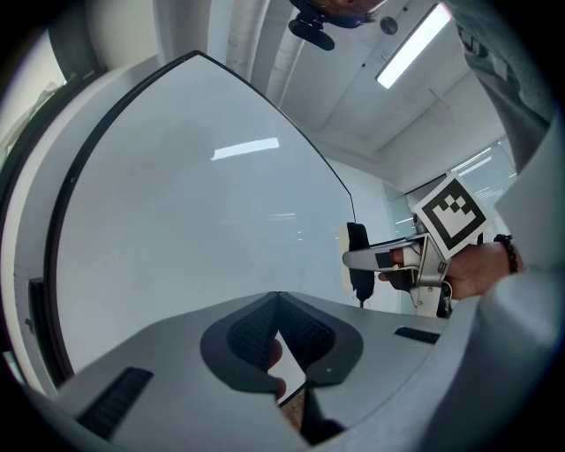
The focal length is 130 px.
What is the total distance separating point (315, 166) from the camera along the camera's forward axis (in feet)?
1.751

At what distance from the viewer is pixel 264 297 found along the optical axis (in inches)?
3.66

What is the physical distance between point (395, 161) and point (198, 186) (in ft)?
10.507

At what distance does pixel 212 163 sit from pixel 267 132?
0.691 feet

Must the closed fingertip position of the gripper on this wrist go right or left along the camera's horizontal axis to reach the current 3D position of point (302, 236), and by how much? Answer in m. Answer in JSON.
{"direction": "right", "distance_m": 0.045}

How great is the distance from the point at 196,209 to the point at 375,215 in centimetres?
212.1

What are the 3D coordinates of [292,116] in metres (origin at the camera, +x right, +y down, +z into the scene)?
(0.154, -1.631, 1.659)

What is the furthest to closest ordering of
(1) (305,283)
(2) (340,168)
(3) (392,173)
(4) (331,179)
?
(3) (392,173)
(2) (340,168)
(4) (331,179)
(1) (305,283)

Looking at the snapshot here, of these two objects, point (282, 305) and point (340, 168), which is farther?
point (340, 168)

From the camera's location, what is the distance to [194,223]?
0.159 m

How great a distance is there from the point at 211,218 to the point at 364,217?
182.8 centimetres

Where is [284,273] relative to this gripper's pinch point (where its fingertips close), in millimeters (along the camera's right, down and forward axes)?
(-3, 47, 164)

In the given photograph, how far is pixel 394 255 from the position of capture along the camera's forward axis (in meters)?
0.132

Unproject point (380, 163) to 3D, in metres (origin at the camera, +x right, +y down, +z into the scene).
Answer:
(2.049, -1.297, 2.250)

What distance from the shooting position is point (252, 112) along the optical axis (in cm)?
28.8

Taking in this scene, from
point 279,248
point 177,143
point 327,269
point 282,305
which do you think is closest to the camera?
point 282,305

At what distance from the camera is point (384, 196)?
1931 mm

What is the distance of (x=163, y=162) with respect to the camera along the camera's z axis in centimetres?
13.3

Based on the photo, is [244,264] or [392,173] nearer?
[244,264]

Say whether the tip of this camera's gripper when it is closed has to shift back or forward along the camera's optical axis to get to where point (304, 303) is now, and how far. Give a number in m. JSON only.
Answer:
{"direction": "back", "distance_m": 0.027}

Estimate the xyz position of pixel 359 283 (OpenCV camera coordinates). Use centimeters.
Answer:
(12.3, 9.2, 18.4)

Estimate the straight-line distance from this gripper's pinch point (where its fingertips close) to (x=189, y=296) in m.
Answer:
0.131

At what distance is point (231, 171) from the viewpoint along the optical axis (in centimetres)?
21.7

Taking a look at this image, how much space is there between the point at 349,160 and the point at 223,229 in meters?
2.380

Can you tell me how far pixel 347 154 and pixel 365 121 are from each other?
25.78 inches

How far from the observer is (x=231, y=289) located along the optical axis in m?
0.181

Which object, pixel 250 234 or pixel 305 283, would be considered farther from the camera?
pixel 305 283
